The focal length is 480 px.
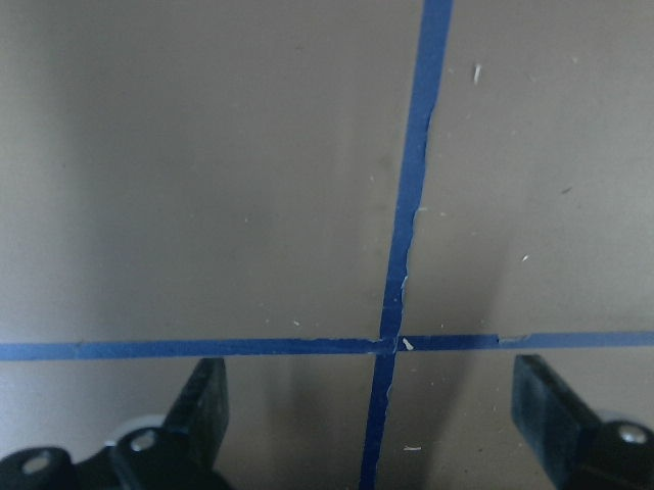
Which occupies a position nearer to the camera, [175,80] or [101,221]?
[175,80]

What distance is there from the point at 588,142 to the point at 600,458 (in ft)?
0.459

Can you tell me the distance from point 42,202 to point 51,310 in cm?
5.2

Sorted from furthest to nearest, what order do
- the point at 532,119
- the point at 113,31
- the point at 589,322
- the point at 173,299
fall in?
the point at 589,322 > the point at 173,299 > the point at 532,119 > the point at 113,31

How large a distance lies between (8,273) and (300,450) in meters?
0.169

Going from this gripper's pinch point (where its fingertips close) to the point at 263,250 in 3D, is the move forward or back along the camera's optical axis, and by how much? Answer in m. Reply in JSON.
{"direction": "forward", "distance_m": 0.042}

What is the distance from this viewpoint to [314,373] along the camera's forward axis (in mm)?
237

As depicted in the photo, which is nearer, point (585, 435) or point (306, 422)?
point (585, 435)

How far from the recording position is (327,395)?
0.245 meters

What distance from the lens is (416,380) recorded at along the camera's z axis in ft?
0.806

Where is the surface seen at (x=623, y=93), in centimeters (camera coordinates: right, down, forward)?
(11.1, -5.8, 18.2)

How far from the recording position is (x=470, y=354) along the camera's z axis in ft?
0.789

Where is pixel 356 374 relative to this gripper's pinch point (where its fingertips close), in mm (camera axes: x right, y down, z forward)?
(-1, 27, 81)

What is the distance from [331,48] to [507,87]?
2.63 inches

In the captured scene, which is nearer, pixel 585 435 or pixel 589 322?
pixel 585 435

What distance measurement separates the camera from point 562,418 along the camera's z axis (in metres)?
0.110

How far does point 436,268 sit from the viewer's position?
0.701 ft

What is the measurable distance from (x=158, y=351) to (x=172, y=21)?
5.61 inches

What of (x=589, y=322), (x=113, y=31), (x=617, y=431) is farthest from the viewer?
(x=589, y=322)

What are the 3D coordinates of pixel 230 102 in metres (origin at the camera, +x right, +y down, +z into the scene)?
(-0.037, -0.051, 0.171)

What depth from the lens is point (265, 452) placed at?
0.262m

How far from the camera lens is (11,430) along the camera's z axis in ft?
0.781

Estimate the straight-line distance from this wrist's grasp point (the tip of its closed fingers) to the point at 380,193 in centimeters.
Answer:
6.8

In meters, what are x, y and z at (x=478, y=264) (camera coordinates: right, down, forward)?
(0.065, 0.010, 0.214)

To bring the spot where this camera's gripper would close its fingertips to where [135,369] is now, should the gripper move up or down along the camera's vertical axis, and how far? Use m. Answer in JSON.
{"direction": "down", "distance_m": 0.021}

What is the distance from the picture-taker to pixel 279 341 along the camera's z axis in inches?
8.87

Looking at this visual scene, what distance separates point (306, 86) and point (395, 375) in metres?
0.149
